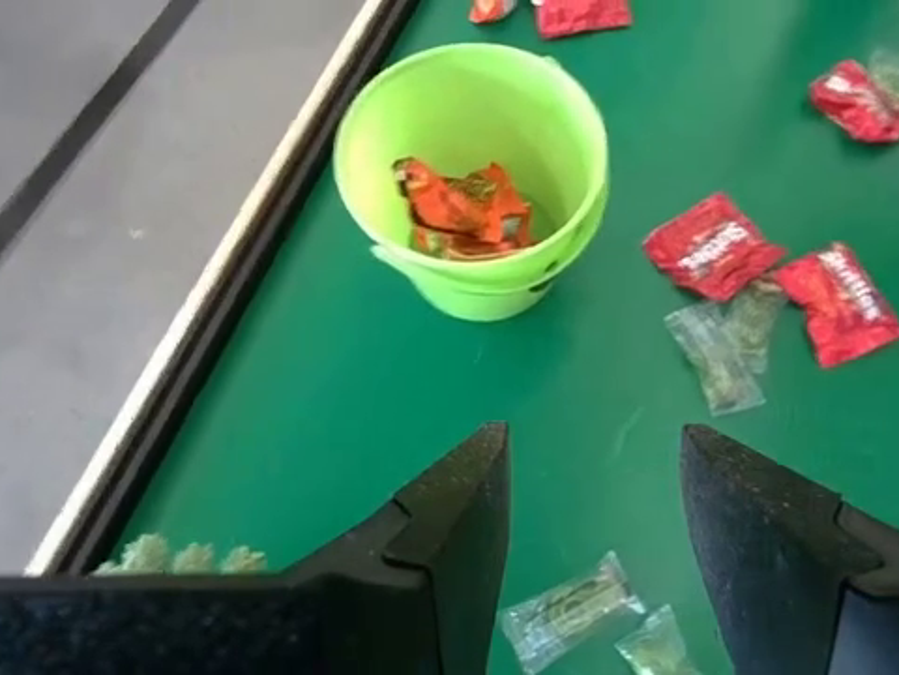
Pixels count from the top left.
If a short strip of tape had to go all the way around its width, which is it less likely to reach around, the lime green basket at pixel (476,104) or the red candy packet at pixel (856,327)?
the lime green basket
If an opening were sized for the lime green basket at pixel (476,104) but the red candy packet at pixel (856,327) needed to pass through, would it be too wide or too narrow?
too wide
